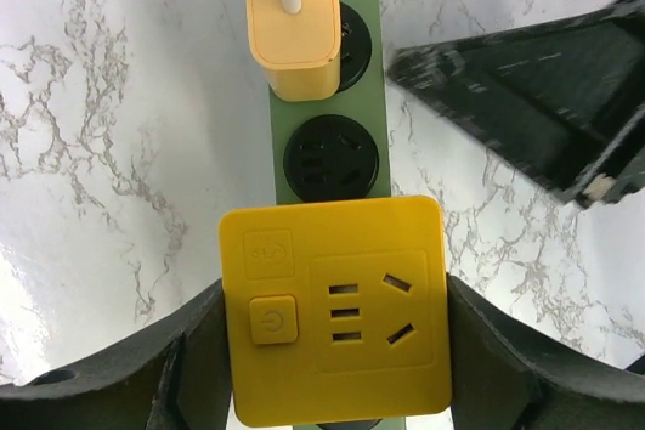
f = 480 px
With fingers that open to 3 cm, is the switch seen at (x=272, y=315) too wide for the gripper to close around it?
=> no
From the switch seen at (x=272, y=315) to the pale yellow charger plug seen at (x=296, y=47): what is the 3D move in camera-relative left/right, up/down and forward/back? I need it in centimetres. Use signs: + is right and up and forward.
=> [0.5, 7.3, 1.4]
